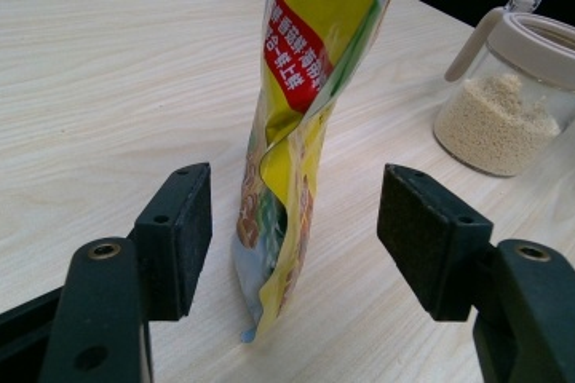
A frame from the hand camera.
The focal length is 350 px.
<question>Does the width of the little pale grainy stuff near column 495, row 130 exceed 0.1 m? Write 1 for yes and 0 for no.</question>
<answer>0</answer>
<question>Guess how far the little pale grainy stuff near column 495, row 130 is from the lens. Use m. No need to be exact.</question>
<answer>Close to 0.24 m.</answer>
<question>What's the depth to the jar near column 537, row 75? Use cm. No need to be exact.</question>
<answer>22 cm from the camera.</answer>
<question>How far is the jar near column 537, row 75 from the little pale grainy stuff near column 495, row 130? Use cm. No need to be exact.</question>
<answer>They're about 4 cm apart.</answer>
